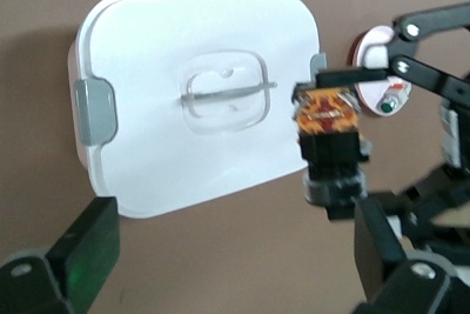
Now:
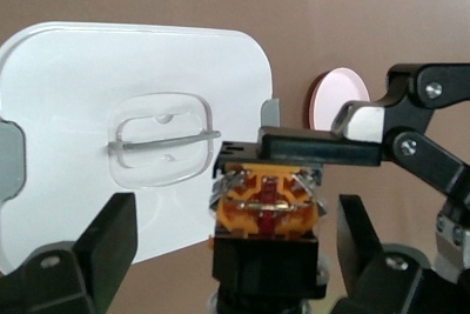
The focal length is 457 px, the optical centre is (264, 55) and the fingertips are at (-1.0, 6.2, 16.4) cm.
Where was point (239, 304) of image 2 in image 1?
[320, 171]
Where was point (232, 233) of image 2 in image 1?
[308, 133]
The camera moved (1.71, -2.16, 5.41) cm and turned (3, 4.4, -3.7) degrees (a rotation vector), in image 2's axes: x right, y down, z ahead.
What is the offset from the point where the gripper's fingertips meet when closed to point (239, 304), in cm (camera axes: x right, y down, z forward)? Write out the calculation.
Same point in image 1: (320, 171)
Lens distortion: small
Corrected for the turn = (320, 171) rotated by (-3, -4.4, 3.7) degrees = (277, 198)
Disparity in y = 198 − 304 = -106 px
Pixels from centre = 198 − 55 = 143 px
Depth = (focal length × move down − pixels from centre × move ahead) ÷ disparity = (457 × (-2.16) − 143 × 5.41) ÷ (-106) = (-987.12 − 773.63) ÷ (-106) = -1760.75 ÷ (-106) = 16.6 cm
Right of the camera = (x − centre x) × depth ÷ focal length = (239 − 264) × 16.6 ÷ 457 = -0.9 cm
Down from the camera = (y − centre y) × depth ÷ focal length = (304 − 55) × 16.6 ÷ 457 = 9.0 cm
Offset = (right, down, depth) − fingertips = (-0.9, 9.0, 16.6) − (-1.0, 6.2, 16.4) = (0.1, 2.8, 0.2) cm
Is that point where the fingertips would close? no
